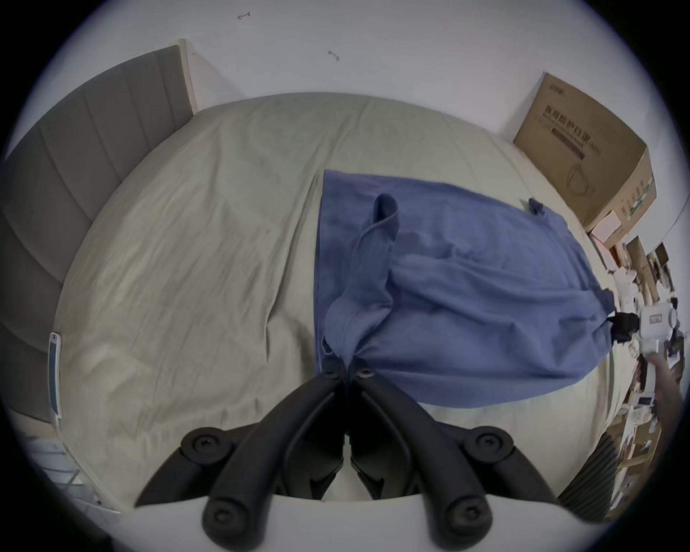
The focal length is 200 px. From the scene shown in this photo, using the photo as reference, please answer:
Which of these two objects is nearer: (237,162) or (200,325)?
(200,325)

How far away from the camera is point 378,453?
62 millimetres

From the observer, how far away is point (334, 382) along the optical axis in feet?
0.266

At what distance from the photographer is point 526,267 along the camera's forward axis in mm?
215

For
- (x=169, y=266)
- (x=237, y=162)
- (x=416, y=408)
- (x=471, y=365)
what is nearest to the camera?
(x=416, y=408)

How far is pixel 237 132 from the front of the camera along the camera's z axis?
347 millimetres

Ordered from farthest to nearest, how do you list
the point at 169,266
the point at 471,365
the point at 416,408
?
1. the point at 169,266
2. the point at 471,365
3. the point at 416,408

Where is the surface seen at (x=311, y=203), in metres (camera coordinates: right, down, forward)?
(-0.041, -0.088, 0.233)

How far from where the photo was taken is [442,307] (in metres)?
0.177

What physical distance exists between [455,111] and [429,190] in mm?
770

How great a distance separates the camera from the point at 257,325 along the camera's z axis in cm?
16.1

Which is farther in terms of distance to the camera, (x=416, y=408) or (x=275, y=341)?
(x=275, y=341)

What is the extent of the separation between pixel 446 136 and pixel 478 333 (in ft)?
1.739

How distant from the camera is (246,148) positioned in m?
0.304

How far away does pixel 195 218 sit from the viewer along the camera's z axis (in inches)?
8.41

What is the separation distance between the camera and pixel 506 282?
0.193m

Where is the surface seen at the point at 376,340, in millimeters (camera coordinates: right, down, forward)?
(24, 49, 153)

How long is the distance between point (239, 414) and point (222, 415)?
0.054ft

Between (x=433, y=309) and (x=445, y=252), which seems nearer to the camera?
(x=433, y=309)

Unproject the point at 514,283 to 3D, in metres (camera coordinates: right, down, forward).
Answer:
(0.206, 0.008, 0.194)

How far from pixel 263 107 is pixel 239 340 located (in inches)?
26.12

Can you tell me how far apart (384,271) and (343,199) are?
11.3cm

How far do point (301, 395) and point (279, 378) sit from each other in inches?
3.32
